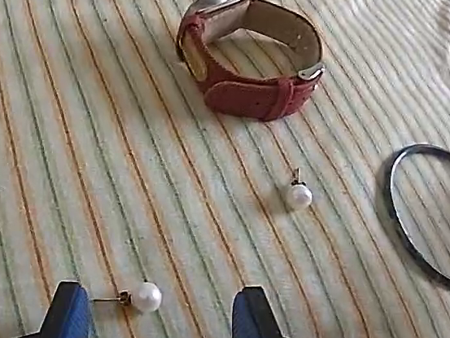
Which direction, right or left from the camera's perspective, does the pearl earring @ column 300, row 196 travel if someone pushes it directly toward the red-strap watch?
left

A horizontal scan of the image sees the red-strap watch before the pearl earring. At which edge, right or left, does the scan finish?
right

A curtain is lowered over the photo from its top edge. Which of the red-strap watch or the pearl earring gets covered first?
the red-strap watch

